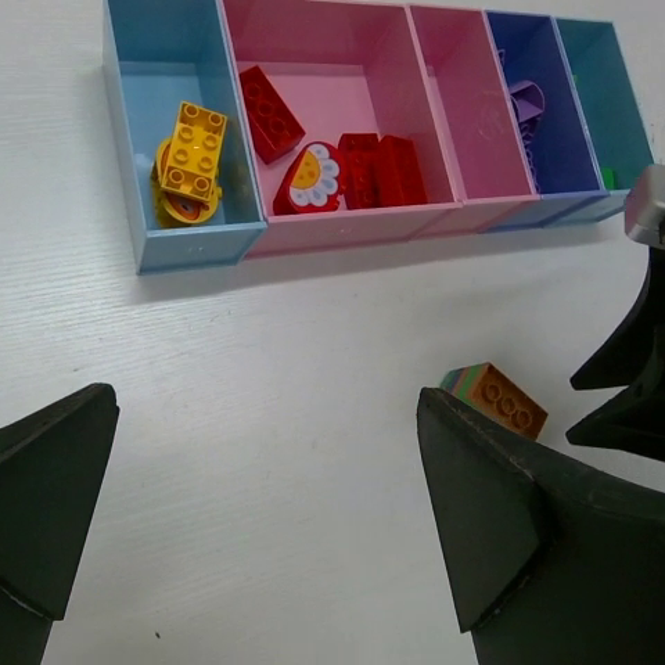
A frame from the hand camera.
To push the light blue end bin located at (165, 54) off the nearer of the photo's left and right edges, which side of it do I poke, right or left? Right.
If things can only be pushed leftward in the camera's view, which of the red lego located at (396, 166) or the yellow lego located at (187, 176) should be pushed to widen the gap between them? The yellow lego.
